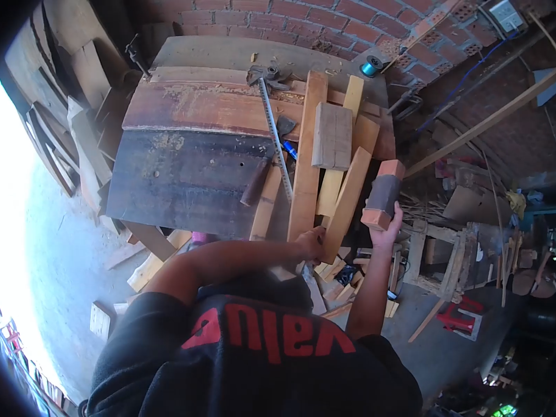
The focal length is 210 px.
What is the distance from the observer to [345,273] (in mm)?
1320

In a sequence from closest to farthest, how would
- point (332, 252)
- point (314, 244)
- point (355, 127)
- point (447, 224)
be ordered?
point (314, 244)
point (332, 252)
point (355, 127)
point (447, 224)

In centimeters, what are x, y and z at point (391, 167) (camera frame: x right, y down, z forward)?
(28.0, -10.2, 47.1)

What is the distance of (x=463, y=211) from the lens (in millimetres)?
1106

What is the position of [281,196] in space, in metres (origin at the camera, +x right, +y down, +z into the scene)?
(0.010, -0.031, 0.566)

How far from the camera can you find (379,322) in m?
0.391

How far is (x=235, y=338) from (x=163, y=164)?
518mm

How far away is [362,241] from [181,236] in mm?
1052

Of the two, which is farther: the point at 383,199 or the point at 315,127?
the point at 315,127

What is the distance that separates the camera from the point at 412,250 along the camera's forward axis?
1382mm

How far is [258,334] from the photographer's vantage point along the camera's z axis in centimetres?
20.1

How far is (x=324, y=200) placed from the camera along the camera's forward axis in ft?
1.862

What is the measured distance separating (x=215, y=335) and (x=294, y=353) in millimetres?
102

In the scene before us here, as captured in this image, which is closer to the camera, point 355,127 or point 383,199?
point 383,199

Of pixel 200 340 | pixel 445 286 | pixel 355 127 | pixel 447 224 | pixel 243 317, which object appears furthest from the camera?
pixel 447 224

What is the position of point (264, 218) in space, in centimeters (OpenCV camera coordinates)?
(-3.4, 2.7, 56.0)

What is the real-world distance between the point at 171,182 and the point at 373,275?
0.570 m

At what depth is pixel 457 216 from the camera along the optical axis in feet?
3.712

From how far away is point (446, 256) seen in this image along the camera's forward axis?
1170 mm

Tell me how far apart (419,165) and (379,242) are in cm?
94.0

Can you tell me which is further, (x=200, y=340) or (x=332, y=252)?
(x=332, y=252)

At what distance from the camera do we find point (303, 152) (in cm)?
55.6

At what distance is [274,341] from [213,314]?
74 mm
